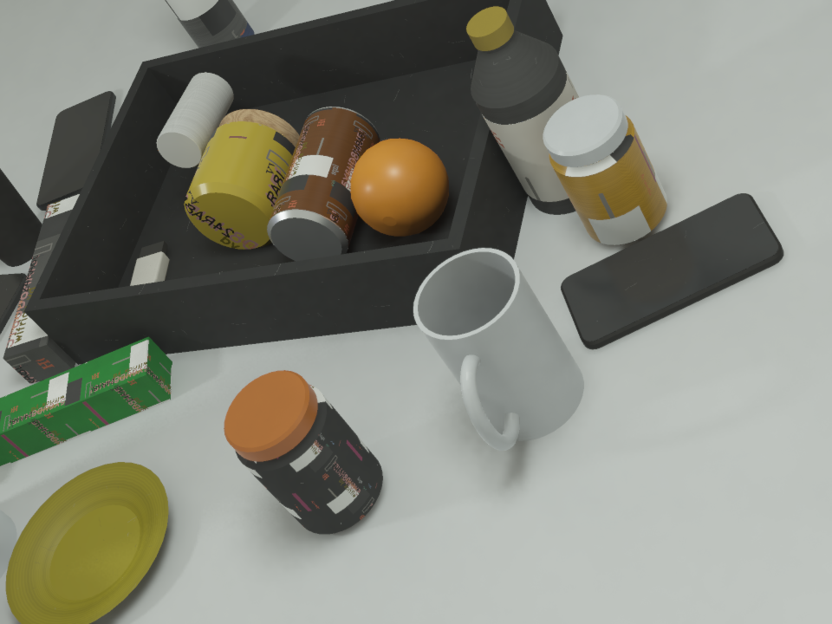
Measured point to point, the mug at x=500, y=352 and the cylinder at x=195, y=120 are 0.440 m apart.
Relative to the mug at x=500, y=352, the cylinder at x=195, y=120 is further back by 0.319 m.
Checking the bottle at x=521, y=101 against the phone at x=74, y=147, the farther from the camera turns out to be the phone.
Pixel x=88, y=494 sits 1.053 m from the camera.
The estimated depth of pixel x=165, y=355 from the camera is 1.114 m.
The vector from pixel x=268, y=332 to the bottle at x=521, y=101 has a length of 0.278 m.
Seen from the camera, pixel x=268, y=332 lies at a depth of 1.076 m.
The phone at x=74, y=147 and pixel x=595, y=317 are 0.673 m apart.
